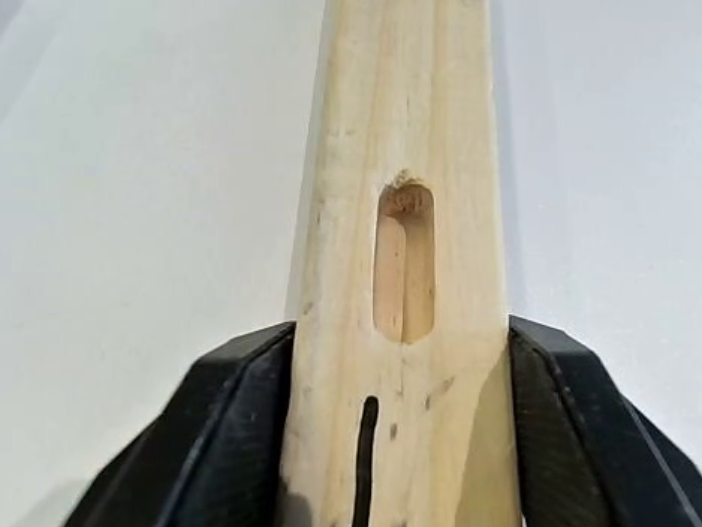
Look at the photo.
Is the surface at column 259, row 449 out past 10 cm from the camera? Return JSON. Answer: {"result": false}
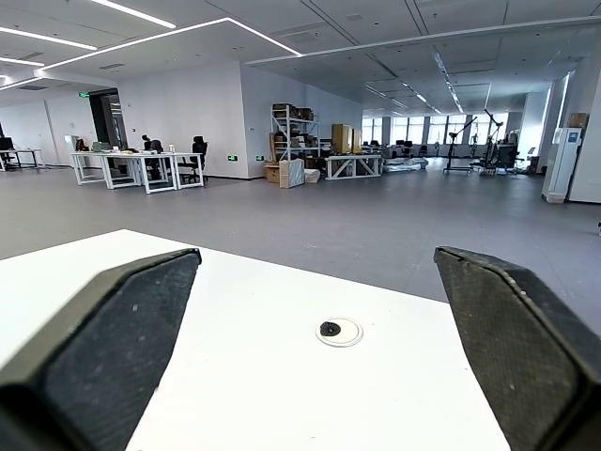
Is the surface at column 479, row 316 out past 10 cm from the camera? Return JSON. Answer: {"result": false}
